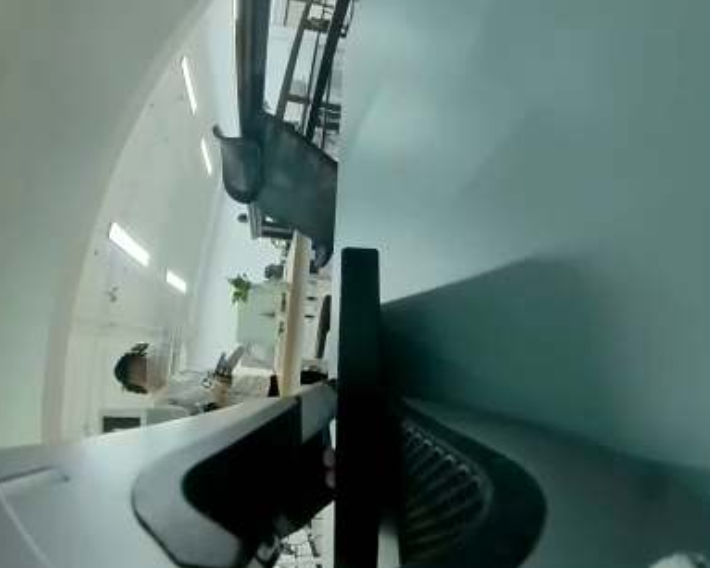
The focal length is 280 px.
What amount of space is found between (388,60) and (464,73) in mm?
184

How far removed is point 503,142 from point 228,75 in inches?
217.26

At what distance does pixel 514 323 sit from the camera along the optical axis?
2.96 inches

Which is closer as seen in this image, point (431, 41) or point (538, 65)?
point (538, 65)

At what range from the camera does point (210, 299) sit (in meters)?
4.743

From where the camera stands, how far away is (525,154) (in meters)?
0.073

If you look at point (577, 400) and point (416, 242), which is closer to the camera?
point (577, 400)

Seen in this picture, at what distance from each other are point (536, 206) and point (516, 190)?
1.1 centimetres

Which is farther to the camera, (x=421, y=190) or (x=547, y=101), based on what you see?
(x=421, y=190)

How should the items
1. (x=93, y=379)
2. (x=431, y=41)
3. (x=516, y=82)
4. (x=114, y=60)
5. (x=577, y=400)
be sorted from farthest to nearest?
(x=93, y=379)
(x=114, y=60)
(x=431, y=41)
(x=516, y=82)
(x=577, y=400)

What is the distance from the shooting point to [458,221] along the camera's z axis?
109 mm

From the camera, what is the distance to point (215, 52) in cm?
340.7

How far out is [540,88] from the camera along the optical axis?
6.4cm

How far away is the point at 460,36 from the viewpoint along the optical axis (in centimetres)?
10.5

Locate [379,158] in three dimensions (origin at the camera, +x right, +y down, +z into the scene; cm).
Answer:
(2.3, -11.4, 24.0)

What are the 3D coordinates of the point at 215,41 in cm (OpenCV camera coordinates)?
(-223.1, -387.2, 324.5)

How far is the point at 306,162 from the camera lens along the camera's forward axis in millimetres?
755

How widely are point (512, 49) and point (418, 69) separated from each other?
107 mm

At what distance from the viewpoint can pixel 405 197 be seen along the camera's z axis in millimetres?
171

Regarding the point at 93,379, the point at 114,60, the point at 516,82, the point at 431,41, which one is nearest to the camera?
the point at 516,82

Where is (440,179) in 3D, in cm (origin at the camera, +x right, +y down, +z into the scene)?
(4.2, -5.0, 12.7)

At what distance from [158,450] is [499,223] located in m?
0.117

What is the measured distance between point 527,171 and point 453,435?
0.079 m
